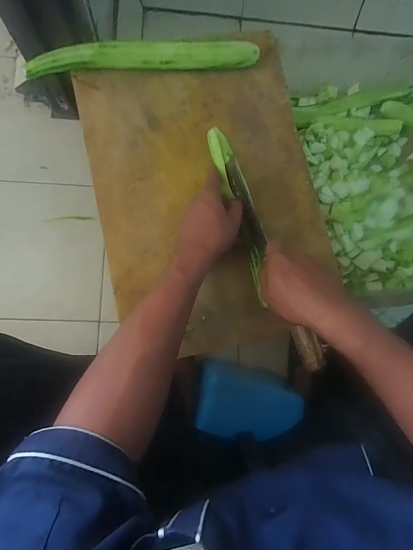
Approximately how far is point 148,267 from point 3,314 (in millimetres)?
423

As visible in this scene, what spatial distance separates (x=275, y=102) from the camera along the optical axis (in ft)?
1.73

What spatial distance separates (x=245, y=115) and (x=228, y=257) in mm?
234

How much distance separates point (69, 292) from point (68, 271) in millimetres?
47

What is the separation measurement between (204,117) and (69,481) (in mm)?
490

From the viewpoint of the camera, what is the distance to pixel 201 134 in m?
0.51

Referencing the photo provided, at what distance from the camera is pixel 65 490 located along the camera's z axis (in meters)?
0.23

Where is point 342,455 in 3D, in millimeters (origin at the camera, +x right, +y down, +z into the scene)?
(158, 210, 383)

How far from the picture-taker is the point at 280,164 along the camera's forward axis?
51.9cm

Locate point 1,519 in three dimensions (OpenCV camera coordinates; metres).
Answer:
(-0.133, 0.158, 0.213)

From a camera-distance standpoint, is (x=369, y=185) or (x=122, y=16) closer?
(x=369, y=185)

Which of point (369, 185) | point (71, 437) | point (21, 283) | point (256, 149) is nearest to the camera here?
point (71, 437)

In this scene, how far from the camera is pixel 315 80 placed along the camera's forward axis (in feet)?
2.10

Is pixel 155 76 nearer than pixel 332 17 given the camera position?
Yes

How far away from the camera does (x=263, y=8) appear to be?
2.696 ft

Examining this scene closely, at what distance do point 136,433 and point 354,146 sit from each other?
2.048ft

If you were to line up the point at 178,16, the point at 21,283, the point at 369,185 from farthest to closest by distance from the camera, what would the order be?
the point at 178,16 → the point at 21,283 → the point at 369,185

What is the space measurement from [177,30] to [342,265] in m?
0.72

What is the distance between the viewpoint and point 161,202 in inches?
19.34

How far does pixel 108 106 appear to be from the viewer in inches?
19.96

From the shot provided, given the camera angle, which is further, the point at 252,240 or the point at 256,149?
the point at 256,149

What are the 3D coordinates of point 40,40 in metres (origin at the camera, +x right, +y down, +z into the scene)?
(-0.275, -0.389, 0.545)

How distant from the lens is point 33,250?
2.428 feet
